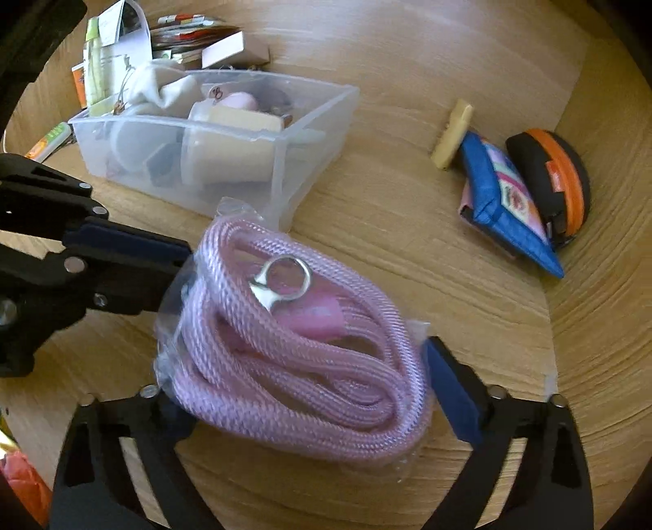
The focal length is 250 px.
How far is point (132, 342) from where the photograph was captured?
105mm

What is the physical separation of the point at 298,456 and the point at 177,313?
8.2 centimetres

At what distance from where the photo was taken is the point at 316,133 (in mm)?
136

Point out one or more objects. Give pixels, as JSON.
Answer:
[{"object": "clear plastic bag", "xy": [298, 359]}, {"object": "silver clasp ring", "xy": [285, 281]}]

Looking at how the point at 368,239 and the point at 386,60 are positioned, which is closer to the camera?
the point at 368,239

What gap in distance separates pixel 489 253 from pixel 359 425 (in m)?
0.21

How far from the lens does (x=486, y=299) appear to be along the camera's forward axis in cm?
17.1

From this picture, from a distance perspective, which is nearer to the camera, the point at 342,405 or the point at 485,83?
the point at 342,405

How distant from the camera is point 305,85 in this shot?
20.1 centimetres

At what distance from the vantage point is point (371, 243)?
180mm

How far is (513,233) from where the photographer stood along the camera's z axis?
163 millimetres

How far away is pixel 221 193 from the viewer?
0.14 metres

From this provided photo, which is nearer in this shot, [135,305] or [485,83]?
[135,305]

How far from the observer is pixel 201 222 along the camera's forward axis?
0.16 metres

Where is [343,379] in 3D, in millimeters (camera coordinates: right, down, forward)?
(8, 40, 87)

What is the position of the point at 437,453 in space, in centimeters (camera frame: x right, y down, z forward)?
(6.3, 9.9, 9.9)

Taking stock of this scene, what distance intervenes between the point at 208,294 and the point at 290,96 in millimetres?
233

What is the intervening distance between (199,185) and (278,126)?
2.72 inches
